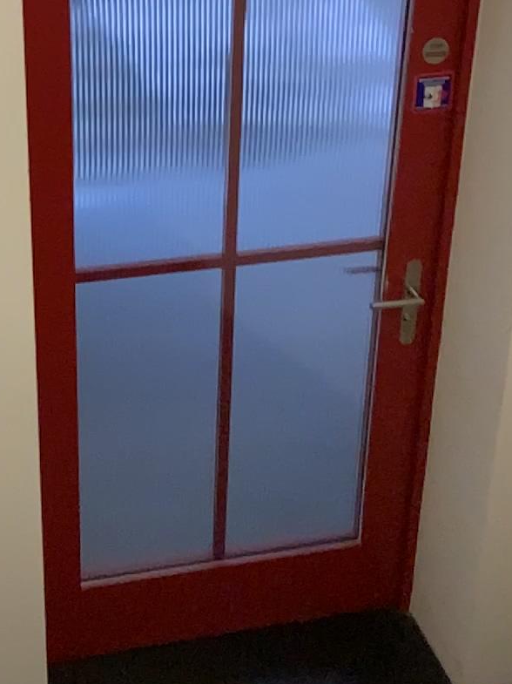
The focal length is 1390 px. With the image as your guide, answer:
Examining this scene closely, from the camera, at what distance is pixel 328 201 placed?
4296 millimetres

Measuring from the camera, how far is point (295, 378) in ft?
14.5

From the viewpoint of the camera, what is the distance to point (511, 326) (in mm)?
3056

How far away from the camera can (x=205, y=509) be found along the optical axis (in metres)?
4.13

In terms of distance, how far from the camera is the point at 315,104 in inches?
165

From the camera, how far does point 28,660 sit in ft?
10.4

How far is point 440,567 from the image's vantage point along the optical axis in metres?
3.52

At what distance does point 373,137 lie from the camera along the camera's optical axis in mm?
4074

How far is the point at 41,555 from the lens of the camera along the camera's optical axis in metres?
3.28

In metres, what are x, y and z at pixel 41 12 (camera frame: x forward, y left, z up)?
(2.42, 0.38, 0.59)
